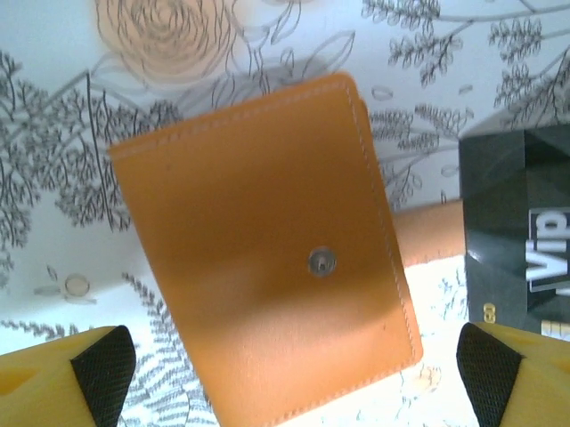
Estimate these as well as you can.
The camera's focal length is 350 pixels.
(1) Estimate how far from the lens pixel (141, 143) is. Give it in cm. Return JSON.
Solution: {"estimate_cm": 9.4}
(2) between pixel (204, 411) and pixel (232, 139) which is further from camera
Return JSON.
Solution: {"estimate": "pixel (204, 411)"}
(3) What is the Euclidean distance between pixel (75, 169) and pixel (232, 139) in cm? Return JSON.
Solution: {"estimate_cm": 5.2}
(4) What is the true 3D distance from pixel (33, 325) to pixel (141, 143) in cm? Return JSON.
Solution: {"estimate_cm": 7.7}
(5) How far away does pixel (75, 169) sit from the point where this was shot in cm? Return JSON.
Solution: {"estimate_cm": 10.7}
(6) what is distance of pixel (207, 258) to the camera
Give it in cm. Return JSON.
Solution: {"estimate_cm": 10.1}
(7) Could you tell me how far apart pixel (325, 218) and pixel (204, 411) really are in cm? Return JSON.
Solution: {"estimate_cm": 9.2}
